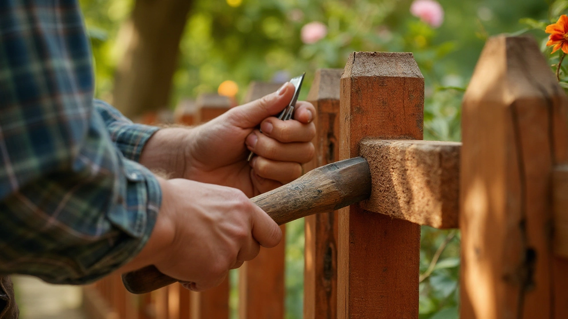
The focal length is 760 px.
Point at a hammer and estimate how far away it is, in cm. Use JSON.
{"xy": [287, 206], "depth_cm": 62.5}
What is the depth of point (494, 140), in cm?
48.6
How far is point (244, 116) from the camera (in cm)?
83.9
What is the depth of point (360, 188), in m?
0.622
